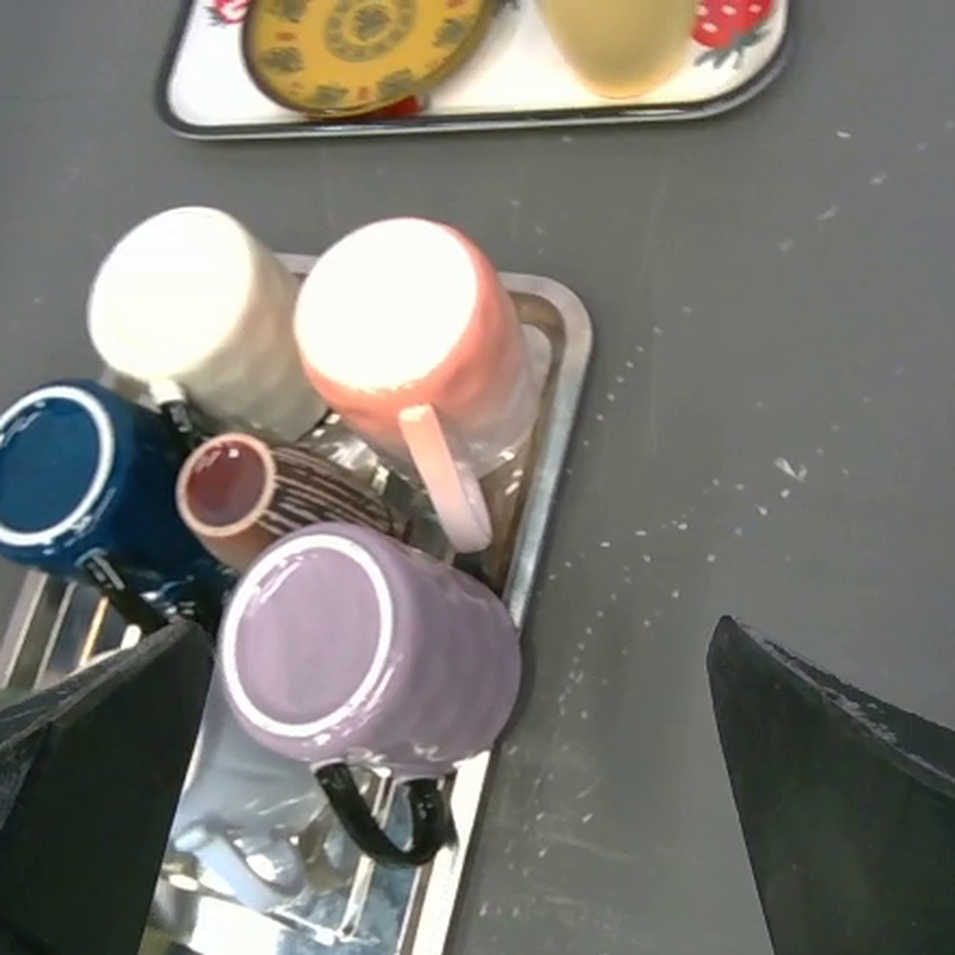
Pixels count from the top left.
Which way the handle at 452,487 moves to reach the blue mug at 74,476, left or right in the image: left.
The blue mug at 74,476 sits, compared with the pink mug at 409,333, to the left in the photo.
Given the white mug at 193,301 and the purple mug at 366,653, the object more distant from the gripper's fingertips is the white mug.
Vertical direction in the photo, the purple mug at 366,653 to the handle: up.
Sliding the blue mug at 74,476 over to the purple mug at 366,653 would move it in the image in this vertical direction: down.
